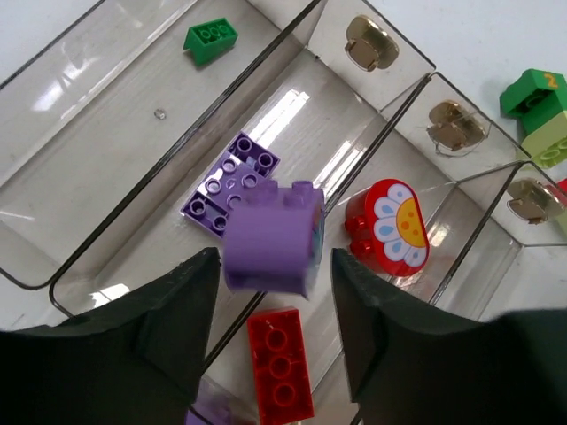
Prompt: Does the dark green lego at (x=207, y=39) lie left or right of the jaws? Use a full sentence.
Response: With respect to the fingers, the dark green lego at (x=207, y=39) is located on the left.

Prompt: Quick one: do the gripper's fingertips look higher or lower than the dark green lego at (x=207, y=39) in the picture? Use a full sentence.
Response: In the picture, the gripper's fingertips appear lower than the dark green lego at (x=207, y=39).

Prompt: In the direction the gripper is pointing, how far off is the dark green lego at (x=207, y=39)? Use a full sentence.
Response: Moving straight along its axis, the tool tip reaches the level of the dark green lego at (x=207, y=39) after 15.2cm.

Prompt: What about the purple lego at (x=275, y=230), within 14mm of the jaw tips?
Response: No.

